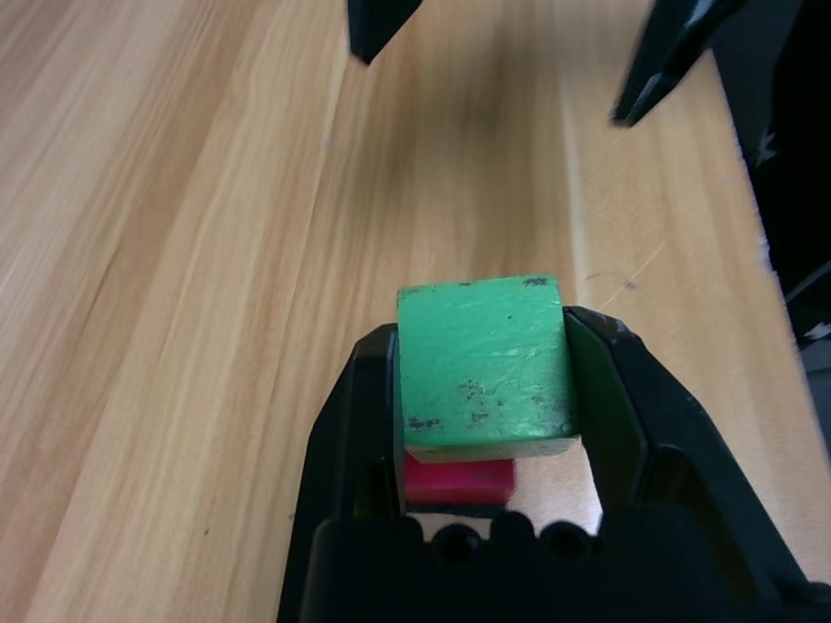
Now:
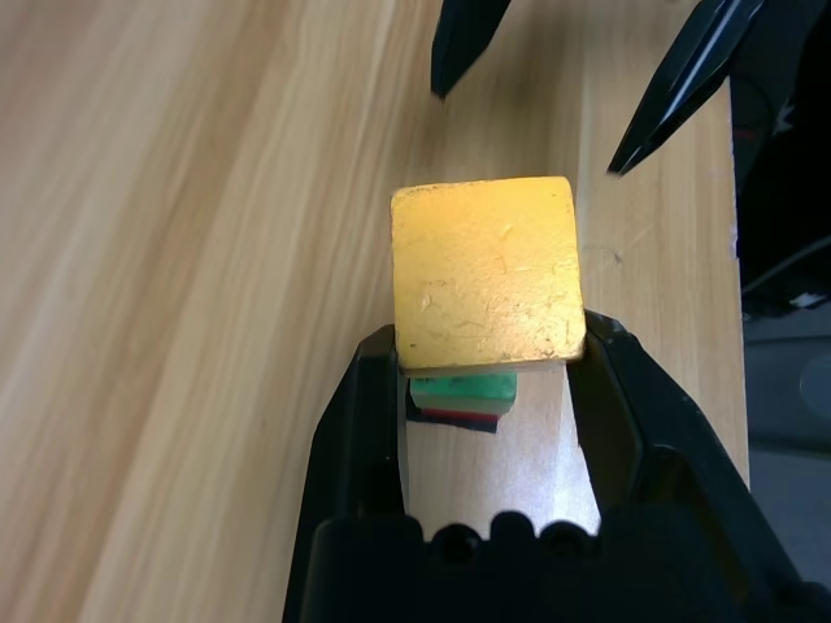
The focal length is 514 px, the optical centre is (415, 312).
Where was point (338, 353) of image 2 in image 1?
[298, 431]
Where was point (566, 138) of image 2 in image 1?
[550, 159]
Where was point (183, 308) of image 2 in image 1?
[110, 390]
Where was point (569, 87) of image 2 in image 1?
[546, 107]
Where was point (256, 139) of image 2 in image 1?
[200, 192]
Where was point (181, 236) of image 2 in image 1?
[111, 306]
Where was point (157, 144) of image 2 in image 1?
[90, 207]
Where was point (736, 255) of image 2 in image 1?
[772, 267]
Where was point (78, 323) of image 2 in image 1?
out of view
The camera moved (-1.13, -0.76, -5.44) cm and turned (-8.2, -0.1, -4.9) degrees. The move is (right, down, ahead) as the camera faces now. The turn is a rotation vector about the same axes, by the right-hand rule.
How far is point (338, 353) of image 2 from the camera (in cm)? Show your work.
Same point in image 1: (298, 431)
Lens distortion: small
Without the rotation = (298, 431) rotated by (8.2, 0.1, 4.9) degrees = (295, 345)
Parallax in x = 295 - 338 = -43 px
Pixels from centre = 295 - 415 = -120 px
Depth = (focal length * move right - pixels from centre * move ahead) / parallax = (514 * (-1.13) - (-120) * (-5.44)) / (-43) = (-580.82 - 652.8) / (-43) = -1233.62 / (-43) = 28.7 cm
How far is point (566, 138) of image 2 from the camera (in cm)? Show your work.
Same point in image 1: (550, 159)
Lens distortion: small
Without the rotation = (550, 159) rotated by (8.2, 0.1, 4.9) degrees = (575, 88)
Parallax in y = 88 - 138 = -50 px
Pixels from centre = 88 - 312 = -224 px
Depth = (focal length * move down - pixels from centre * move ahead) / parallax = (514 * (-0.76) - (-224) * (-5.44)) / (-50) = (-390.64 - 1218.56) / (-50) = -1609.2 / (-50) = 32.2 cm
